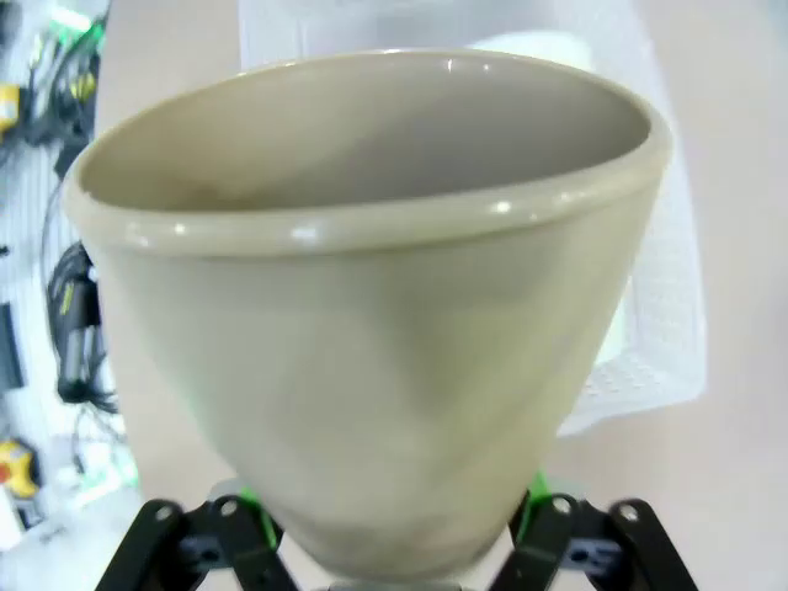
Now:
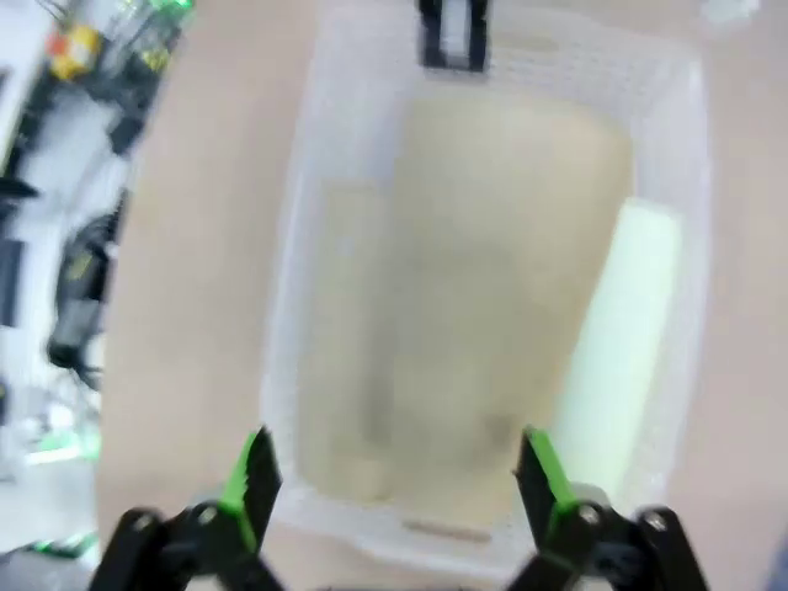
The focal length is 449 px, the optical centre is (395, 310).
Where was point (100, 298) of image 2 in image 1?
[95, 322]
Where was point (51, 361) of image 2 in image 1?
[66, 401]
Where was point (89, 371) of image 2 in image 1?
[104, 397]
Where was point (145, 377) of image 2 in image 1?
[154, 367]
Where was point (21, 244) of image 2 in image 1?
[9, 304]
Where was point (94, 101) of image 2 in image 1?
[35, 148]
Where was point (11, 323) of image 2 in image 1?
[21, 382]
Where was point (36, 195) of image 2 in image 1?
[7, 253]
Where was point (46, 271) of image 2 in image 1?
[37, 321]
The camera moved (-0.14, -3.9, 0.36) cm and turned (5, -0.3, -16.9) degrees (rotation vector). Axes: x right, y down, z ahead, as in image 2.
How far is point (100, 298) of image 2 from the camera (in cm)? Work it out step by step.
In image 1: (95, 322)
Lens distortion: too large to triangulate
Depth ≈ 51.0 cm
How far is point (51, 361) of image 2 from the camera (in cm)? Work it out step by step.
In image 1: (66, 401)
Lens distortion: too large to triangulate
Depth ≈ 47.7 cm
